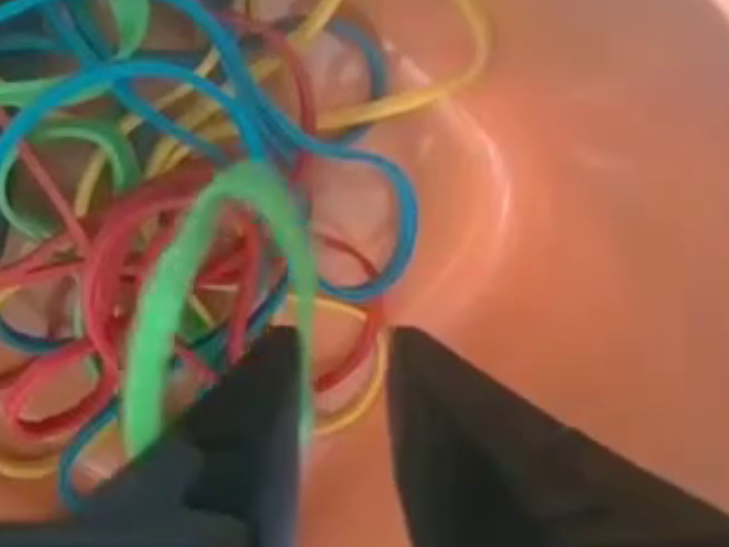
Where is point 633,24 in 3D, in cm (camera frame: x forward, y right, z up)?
(8.6, 2.9, 2.7)

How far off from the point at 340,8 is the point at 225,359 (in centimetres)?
6.8

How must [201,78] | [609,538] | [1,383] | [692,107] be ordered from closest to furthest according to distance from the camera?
1. [609,538]
2. [692,107]
3. [201,78]
4. [1,383]

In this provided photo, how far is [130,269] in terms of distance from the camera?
13.0 centimetres

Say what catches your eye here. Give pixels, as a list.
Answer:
- green band (156,328)

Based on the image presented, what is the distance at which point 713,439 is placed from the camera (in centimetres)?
11.3

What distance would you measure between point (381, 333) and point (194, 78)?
0.069 meters

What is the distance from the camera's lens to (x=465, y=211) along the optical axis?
0.515 ft

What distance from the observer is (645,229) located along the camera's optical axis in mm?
127

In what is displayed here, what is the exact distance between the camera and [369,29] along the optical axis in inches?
5.33

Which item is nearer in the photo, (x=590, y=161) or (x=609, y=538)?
(x=609, y=538)

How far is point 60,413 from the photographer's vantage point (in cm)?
14.5

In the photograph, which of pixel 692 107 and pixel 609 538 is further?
pixel 692 107

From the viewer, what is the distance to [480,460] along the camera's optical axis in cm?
7.4

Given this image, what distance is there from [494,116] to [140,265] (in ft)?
0.231

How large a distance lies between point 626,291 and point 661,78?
0.048m

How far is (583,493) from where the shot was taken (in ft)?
0.211

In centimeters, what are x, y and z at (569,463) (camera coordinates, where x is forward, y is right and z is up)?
(6.9, 1.7, -1.6)
